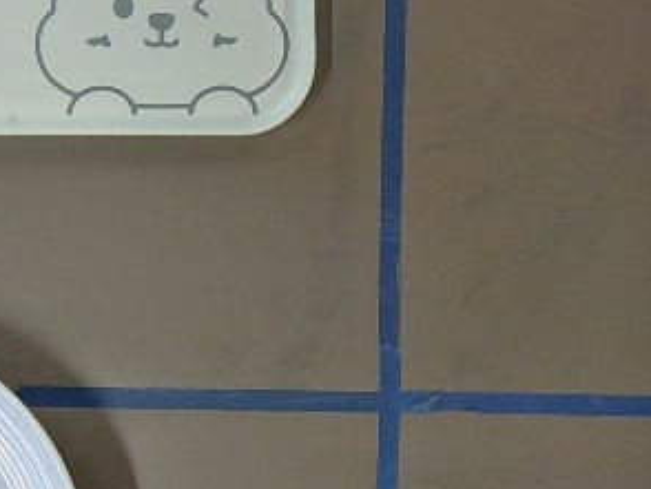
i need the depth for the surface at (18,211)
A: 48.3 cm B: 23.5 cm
A: 48.3 cm
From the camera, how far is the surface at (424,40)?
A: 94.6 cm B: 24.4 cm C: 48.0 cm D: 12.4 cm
C: 48.0 cm
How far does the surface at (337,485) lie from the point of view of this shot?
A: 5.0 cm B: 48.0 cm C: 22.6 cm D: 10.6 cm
B: 48.0 cm
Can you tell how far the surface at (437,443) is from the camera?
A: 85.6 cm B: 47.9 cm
B: 47.9 cm
